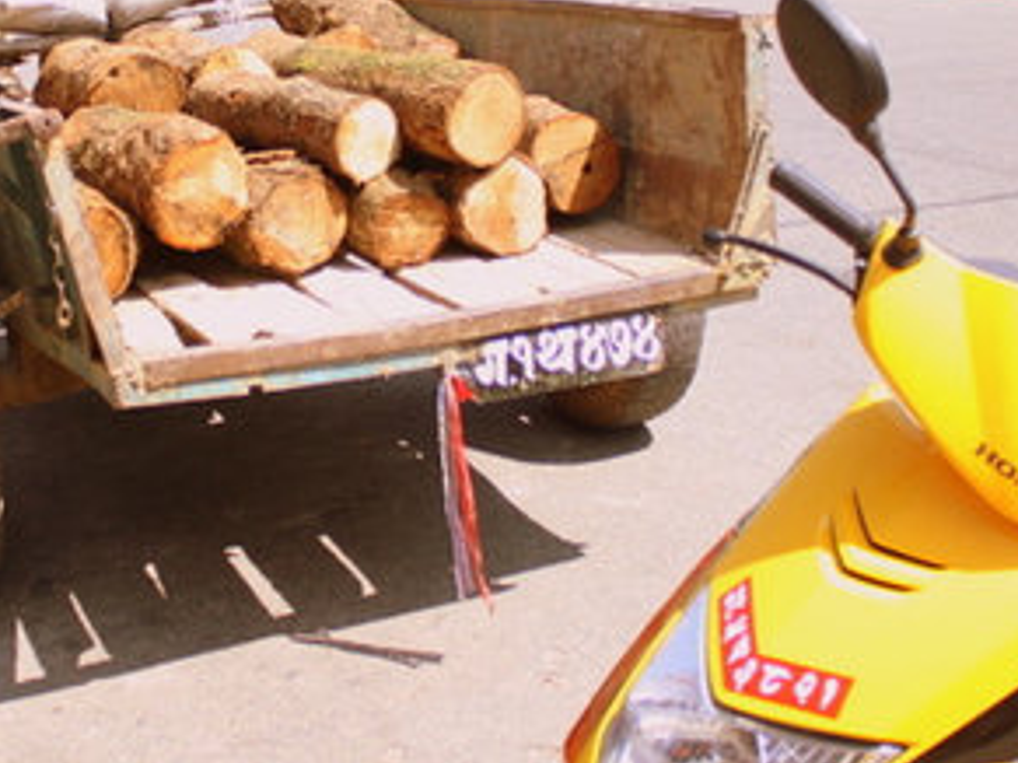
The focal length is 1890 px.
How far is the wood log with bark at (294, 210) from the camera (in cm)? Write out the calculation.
Opposite edges: (286, 153), (286, 281)
Real size ≈ 28.9 cm
Size in the image = 281 − 153 = 128 px
Depth = focal length × real size / size in the image = 1890 × 28.9 / 128 = 426.7 cm
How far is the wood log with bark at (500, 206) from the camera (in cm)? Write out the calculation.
Opposite edges: (511, 155), (511, 257)
Real size ≈ 23.2 cm
Size in the image = 257 − 155 = 102 px
Depth = focal length × real size / size in the image = 1890 × 23.2 / 102 = 429.9 cm
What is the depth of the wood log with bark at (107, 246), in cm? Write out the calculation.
Opposite edges: (82, 183), (120, 298)
Real size ≈ 26.8 cm
Size in the image = √((120 − 82)² + (298 − 183)²) = 121 px
Depth = focal length × real size / size in the image = 1890 × 26.8 / 121 = 418.6 cm
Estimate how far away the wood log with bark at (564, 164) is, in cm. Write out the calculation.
Opposite edges: (530, 94), (592, 214)
Real size ≈ 31.7 cm
Size in the image = √((592 − 530)² + (214 − 94)²) = 135 px
Depth = focal length × real size / size in the image = 1890 × 31.7 / 135 = 443.8 cm
